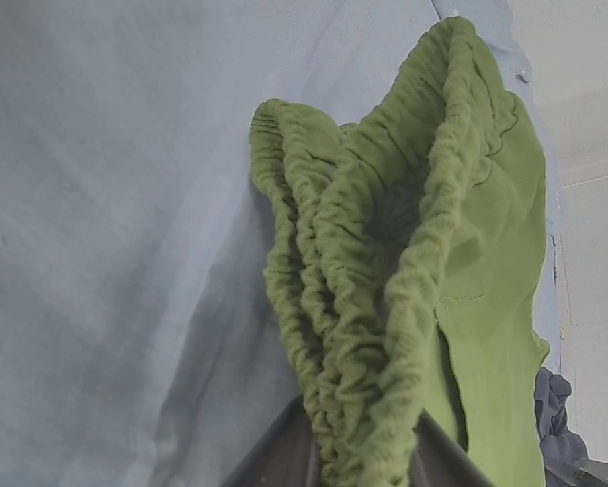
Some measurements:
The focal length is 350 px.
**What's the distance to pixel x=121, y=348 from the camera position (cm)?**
7 centimeters

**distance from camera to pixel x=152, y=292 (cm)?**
8 centimeters

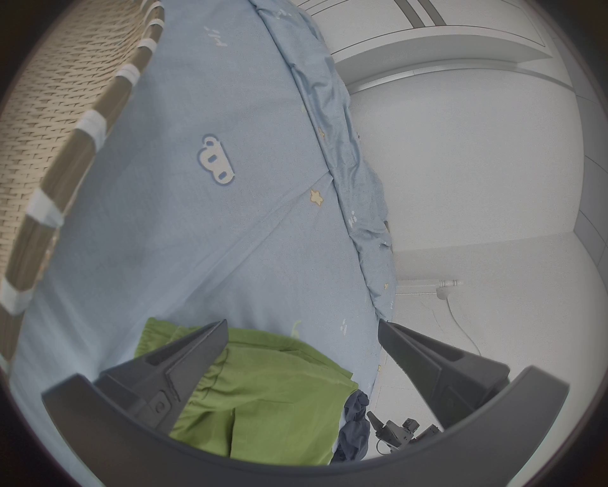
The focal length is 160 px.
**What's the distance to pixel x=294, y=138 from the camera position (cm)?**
26 centimeters

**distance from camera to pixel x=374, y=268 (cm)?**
55 centimeters

